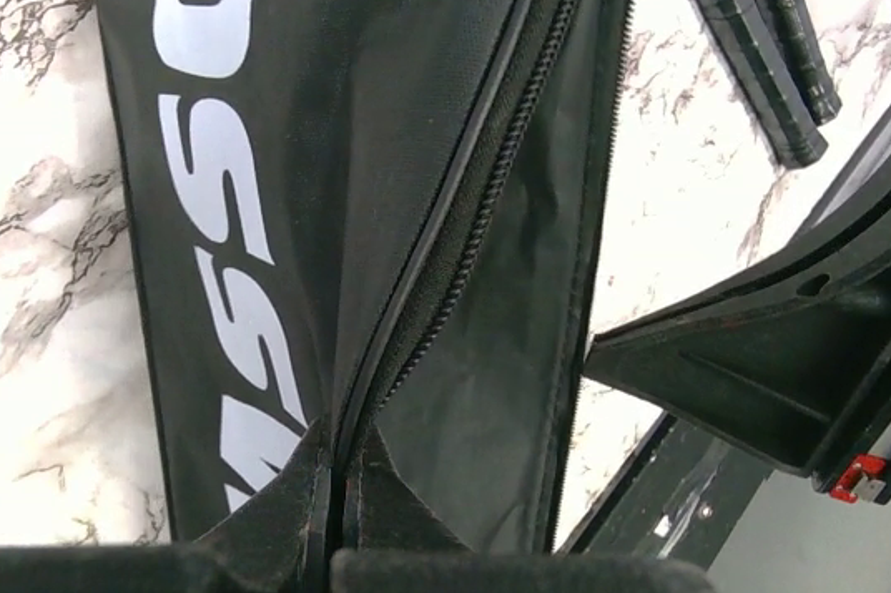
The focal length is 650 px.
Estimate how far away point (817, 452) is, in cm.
20.6
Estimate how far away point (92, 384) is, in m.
0.252
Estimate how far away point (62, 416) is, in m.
0.247
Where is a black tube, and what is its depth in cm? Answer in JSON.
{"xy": [793, 39], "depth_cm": 43.6}
